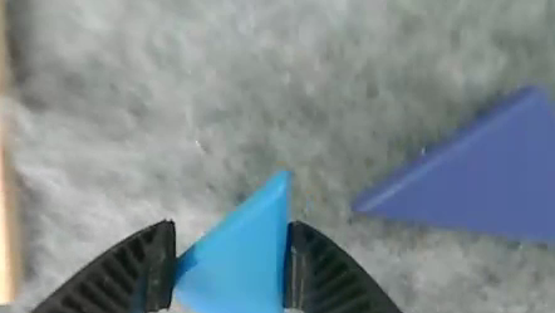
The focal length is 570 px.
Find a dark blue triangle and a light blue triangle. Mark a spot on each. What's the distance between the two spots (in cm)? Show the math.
Dark blue triangle: pixel (502, 179), depth ≈ 12.8 cm
Light blue triangle: pixel (241, 283), depth ≈ 11.9 cm
Gap across the image ≈ 6.2 cm
Depth gap = 12.8 − 11.9 = 0.9 cm
Total distance = √(gap across the image² + depth gap²) = √(6.2² + 0.9²) = 6.3 cm
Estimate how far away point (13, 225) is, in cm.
13.9
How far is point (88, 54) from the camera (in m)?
0.130
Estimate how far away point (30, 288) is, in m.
0.150
